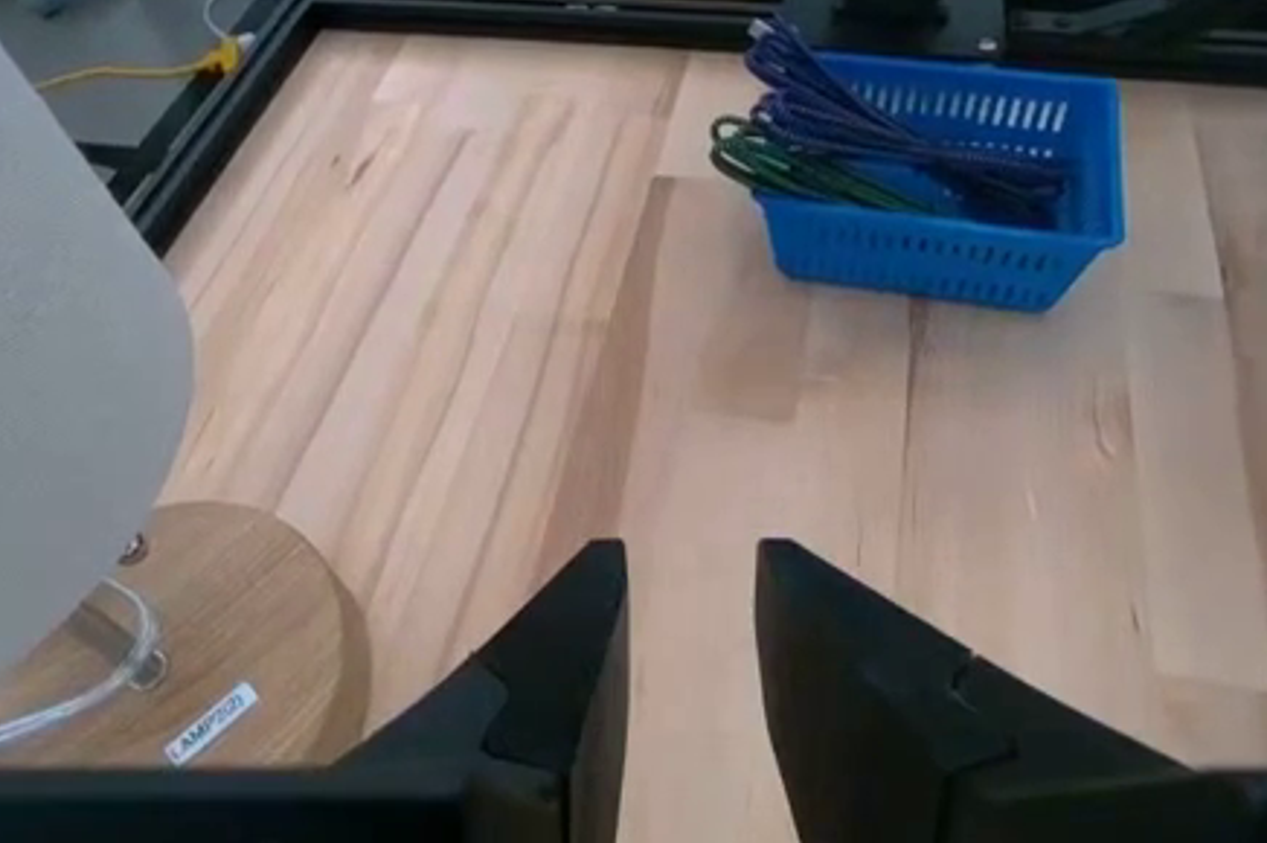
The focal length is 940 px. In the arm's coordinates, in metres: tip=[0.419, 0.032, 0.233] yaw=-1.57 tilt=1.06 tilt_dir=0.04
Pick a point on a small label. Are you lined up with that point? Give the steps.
Small label: pixel (239, 702)
Going straight down, the gripper lands: below the image
Offset right in the image ≈ -0.152 m
Offset up in the image ≈ 0.079 m
Image right, in the arm's axes = (cos(yaw), sin(yaw)) = (cos(-1.57), sin(-1.57)) = (0.001, -1.000)
Image up, in the arm's axes = (-sin(yaw), cos(yaw)) = (1.000, 0.001)
Move = offset right * image right + offset up * image up = -0.152 * (0.001, -1.000) + 0.079 * (1.000, 0.001) = (0.079, 0.152) m
Goal = tip + move = (0.419, 0.032) + (0.079, 0.152) = (0.498, 0.184) m
Distance to move = sqrt(0.079^2 + 0.152^2) = 0.171 m
Lined up (within 0.02 m)? 0.171 >= 0.02, so no
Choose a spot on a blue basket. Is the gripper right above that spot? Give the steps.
Blue basket: pixel (1047, 114)
Going straight down, the gripper lands: below the image
Offset right in the image ≈ 0.189 m
Offset up in the image ≈ 0.349 m
Image right, in the arm's axes = (cos(yaw), sin(yaw)) = (cos(-1.57), sin(-1.57)) = (0.001, -1.000)
Image up, in the arm's axes = (-sin(yaw), cos(yaw)) = (1.000, 0.001)
Move = offset right * image right + offset up * image up = 0.189 * (0.001, -1.000) + 0.349 * (1.000, 0.001) = (0.349, -0.189) m
Goal = tip + move = (0.419, 0.032) + (0.349, -0.189) = (0.768, -0.157) m
Distance to move = sqrt(0.349^2 + (-0.189)^2) = 0.397 m
Lined up (within 0.02 m)? 0.397 >= 0.02, so no
